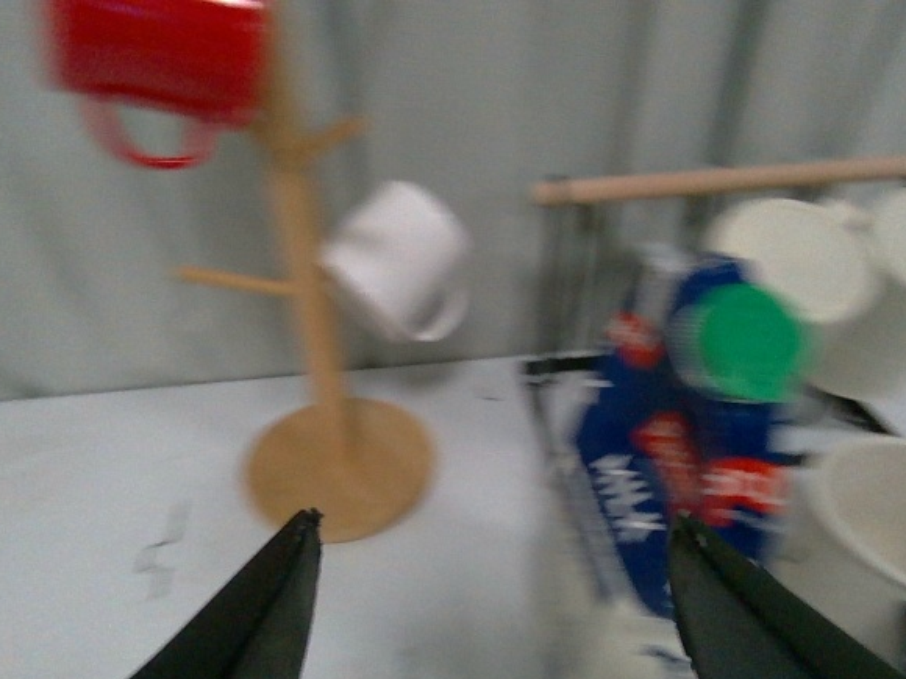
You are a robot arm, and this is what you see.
Along the approach direction, how far is the cup near [186, 58] past the fingertips in cm? Answer: 17.4 cm
How far above or below the gripper's pointing line is the cup near [186, 58] in the wrist camera image in cm? Answer: up: 6.0 cm
How far to go forward till I'm level with the green cap in cm? Answer: 7.8 cm
How far across, left or right, is the green cap from the jaws in cm? Answer: right: 8.3 cm
Tell me the sideways offset of the cup near [186, 58] relative to the end effector. [cm] Answer: left: 9.4 cm
